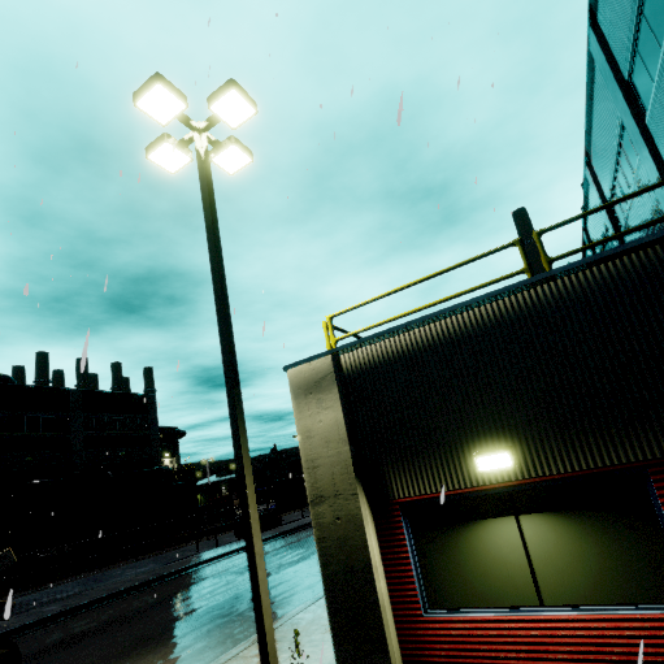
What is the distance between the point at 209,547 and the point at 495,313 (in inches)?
1237

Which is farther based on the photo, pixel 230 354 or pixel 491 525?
pixel 230 354

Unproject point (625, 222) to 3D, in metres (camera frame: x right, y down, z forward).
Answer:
(12.36, -4.50, 17.85)

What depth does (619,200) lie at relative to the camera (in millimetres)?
5948

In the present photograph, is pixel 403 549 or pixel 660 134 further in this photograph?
pixel 660 134

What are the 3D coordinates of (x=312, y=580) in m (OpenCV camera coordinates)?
(-0.66, 8.45, 13.48)

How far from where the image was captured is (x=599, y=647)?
4470mm

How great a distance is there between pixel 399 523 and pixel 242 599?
978 centimetres

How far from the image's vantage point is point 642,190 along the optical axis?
583 cm

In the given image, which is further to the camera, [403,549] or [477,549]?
[403,549]

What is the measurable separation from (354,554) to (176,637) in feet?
25.5

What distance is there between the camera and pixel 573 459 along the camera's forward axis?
16.4 ft

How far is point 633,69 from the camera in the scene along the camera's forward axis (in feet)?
40.8

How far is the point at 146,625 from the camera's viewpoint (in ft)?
39.1

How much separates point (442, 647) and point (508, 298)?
482 cm

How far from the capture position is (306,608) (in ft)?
31.8

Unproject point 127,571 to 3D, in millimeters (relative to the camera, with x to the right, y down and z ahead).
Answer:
(-12786, 15069, 25024)

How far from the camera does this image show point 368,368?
6657 millimetres

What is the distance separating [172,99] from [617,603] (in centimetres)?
999

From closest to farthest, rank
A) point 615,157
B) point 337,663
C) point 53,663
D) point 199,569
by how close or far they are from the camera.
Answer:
1. point 337,663
2. point 53,663
3. point 615,157
4. point 199,569

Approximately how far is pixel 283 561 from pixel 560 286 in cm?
1710

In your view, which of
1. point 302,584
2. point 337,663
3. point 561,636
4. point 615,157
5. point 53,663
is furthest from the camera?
point 615,157

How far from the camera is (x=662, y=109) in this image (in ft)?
36.5
